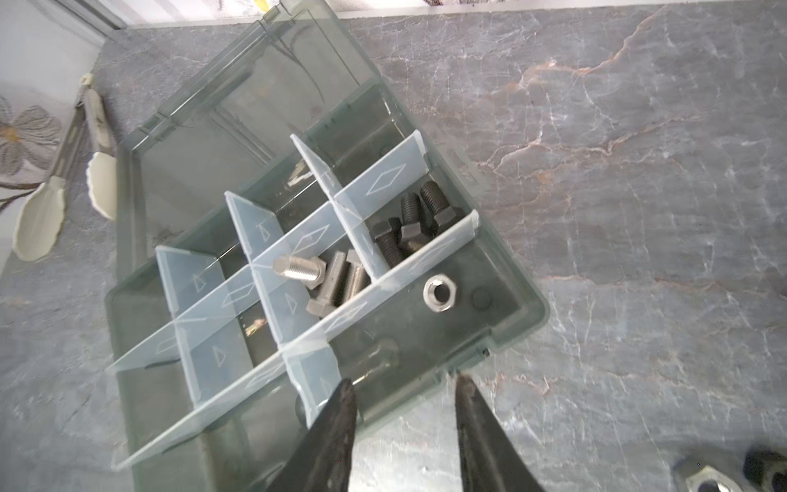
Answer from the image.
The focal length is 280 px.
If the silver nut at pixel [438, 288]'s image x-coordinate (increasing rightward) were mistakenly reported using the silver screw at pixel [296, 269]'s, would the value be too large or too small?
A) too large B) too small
B
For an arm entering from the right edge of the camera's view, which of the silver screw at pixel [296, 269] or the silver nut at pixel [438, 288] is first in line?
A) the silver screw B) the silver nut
B
